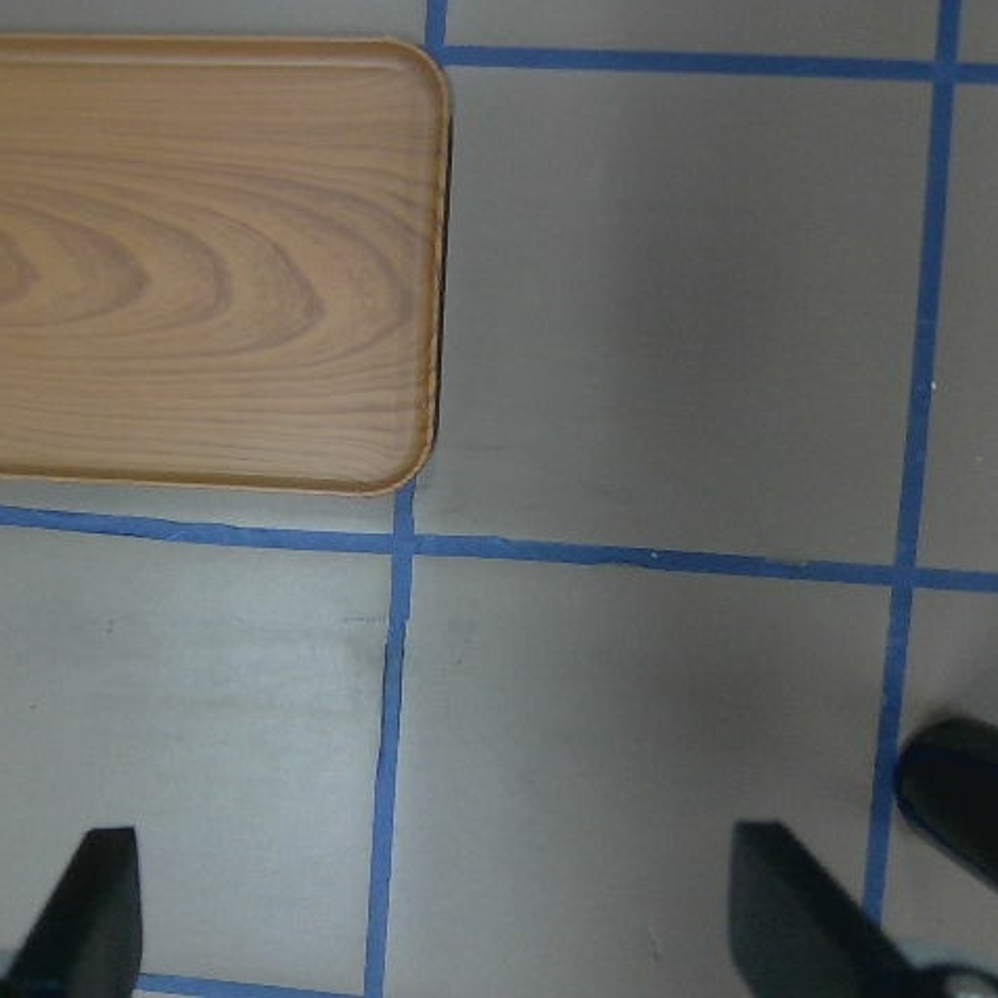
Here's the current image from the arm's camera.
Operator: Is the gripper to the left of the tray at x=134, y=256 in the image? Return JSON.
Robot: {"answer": false}
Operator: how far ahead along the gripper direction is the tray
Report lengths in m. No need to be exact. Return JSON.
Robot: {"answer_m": 0.34}
